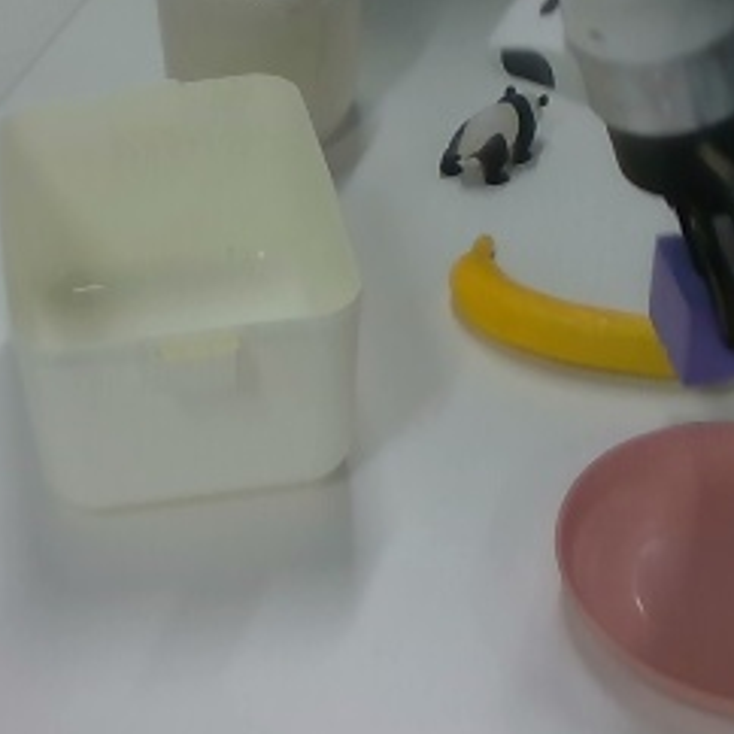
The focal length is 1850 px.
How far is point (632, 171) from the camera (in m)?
0.90
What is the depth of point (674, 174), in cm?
87.7
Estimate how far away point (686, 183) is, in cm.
87.9
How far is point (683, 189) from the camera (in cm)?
88.3
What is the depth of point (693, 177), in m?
0.88
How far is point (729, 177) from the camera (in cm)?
87.8
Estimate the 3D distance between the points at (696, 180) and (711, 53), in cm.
8.5
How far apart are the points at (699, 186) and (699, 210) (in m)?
0.02
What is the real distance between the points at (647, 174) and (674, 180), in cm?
1.4
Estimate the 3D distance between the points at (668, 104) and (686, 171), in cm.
5.3
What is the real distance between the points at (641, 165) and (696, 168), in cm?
2.6
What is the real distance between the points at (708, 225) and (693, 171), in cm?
3.7
